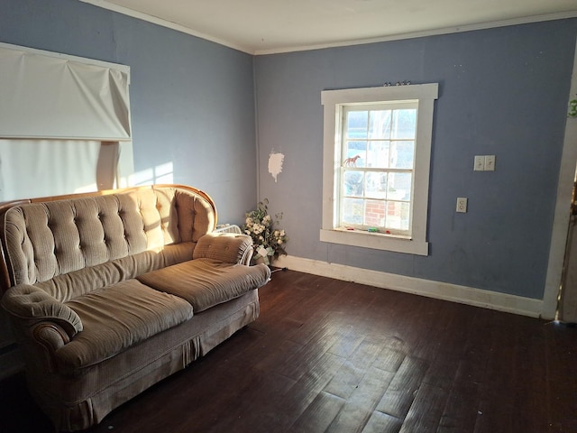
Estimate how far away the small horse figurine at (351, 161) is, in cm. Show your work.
Edges: (343, 163), (360, 158)
Real size: about 18.4 cm
Size in pixels = sqrt((360 - 343)^2 + (163 - 158)^2) = 18 px
Focal length: about 370 px
Depth = focal length * real size / size in pixels = 370 * 18.4 / 18 = 378.2 cm
